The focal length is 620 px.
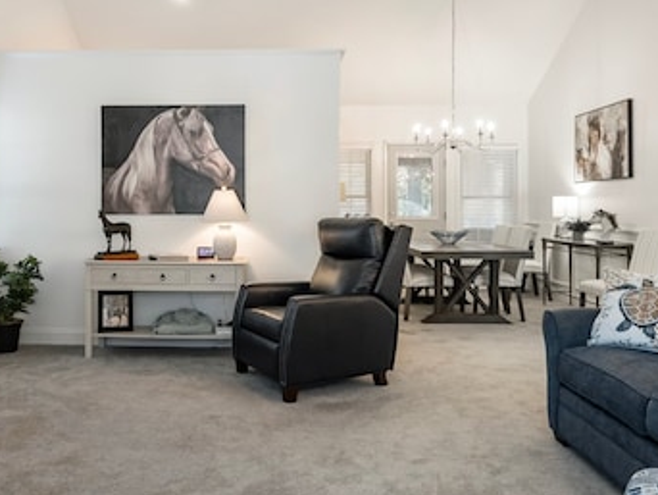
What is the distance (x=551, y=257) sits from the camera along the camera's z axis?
26.8 ft

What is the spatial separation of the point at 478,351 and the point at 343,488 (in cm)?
260

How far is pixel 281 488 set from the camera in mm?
2515

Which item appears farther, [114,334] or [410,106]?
[410,106]

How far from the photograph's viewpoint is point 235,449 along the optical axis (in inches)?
113

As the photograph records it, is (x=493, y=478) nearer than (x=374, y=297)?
Yes

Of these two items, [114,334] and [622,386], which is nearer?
[622,386]

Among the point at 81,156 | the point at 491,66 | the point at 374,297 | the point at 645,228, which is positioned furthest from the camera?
the point at 491,66

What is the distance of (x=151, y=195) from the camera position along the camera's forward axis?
15.6 feet

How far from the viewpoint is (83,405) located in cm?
338

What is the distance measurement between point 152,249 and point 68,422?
193cm

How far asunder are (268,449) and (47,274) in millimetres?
2788

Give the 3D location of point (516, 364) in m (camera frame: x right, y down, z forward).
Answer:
(1.26, 0.79, 4.57)

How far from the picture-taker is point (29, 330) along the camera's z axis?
476cm

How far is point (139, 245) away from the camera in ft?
15.8

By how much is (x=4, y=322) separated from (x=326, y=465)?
2.91 metres

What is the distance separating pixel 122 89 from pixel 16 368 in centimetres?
223

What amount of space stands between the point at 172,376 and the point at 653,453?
8.80 feet

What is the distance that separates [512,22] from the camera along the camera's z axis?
7.05m

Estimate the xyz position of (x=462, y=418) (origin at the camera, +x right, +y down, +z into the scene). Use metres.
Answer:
(0.66, 0.87, 3.41)

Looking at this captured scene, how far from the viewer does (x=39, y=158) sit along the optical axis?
4.67 metres

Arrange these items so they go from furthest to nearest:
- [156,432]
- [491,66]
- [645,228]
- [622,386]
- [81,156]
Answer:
1. [491,66]
2. [645,228]
3. [81,156]
4. [156,432]
5. [622,386]

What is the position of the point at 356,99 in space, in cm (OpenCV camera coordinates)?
(36, -206, 846)
